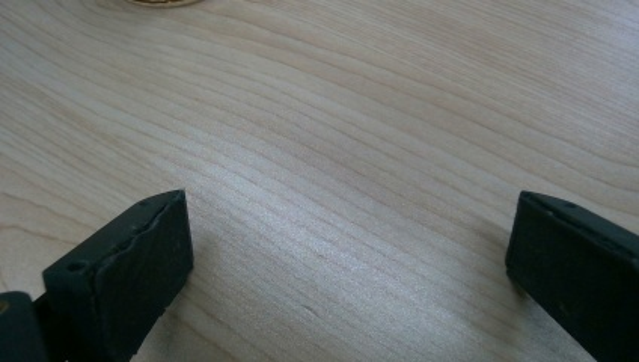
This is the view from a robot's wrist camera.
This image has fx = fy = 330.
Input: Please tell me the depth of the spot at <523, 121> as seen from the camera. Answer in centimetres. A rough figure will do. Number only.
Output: 12
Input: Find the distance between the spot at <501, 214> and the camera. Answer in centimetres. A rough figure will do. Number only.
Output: 10
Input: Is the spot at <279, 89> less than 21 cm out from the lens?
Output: yes
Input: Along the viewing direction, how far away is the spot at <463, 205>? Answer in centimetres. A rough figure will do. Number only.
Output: 10
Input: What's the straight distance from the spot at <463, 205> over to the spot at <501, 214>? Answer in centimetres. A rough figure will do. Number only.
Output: 1
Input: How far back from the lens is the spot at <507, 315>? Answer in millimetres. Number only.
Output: 90
